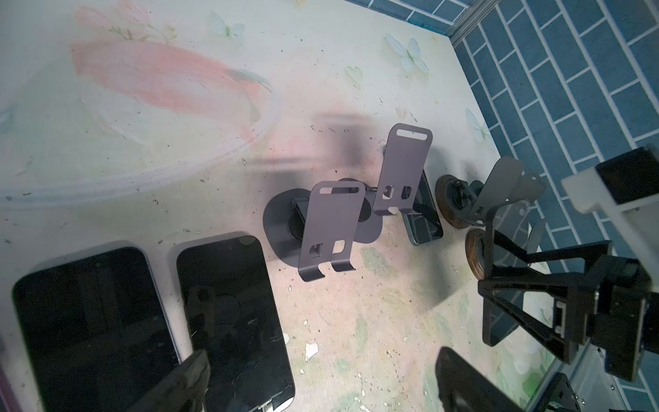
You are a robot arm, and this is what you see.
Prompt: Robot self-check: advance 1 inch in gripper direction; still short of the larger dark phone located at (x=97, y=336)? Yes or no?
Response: yes

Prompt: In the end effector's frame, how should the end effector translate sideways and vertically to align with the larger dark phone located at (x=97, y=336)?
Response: The in-plane displacement from the gripper axis to the larger dark phone located at (x=97, y=336) amounts to 15.4 centimeters left and 4.9 centimeters down.

